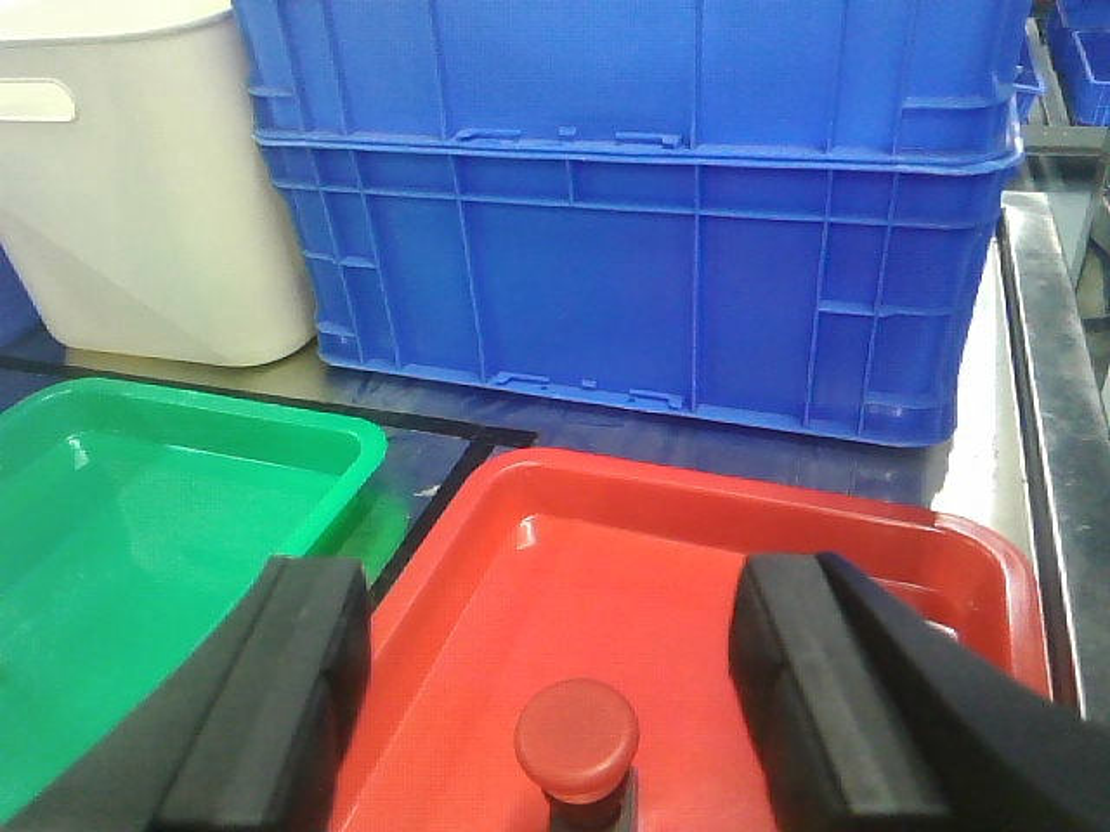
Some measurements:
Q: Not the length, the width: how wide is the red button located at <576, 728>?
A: About 3.7 cm.
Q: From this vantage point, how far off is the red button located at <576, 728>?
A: Roughly 26.4 cm.
